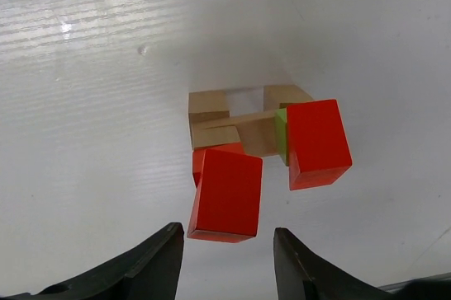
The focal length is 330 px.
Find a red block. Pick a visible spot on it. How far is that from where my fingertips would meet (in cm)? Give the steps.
Where the fingertips would meet: at (226, 231), depth: about 14.9 cm
Red block: at (319, 150), depth: about 15.2 cm
Forward = object depth - fingertip depth = 15.2 - 14.9 = 0.3 cm
Right of the fingertips: about 4.3 cm
Down from the fingertips: about -3.8 cm
Total distance = sqrt(forward^2 + right^2 + down^2) = sqrt(0.3^2 + 4.3^2 + (-3.8)^2) = 5.7 cm
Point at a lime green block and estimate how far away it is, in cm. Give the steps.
Pixel: (281, 118)
Edge pixels: (280, 109), (282, 158)
Size in pixels = sqrt((282 - 280)^2 + (158 - 109)^2) = 49 px
Physical size: about 2.7 cm
Distance from the camera = focal length * physical size / size in pixels = 330 * 2.7 / 49 = 18.2 cm
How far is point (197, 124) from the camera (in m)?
0.189
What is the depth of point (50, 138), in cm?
23.6
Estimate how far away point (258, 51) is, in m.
0.224
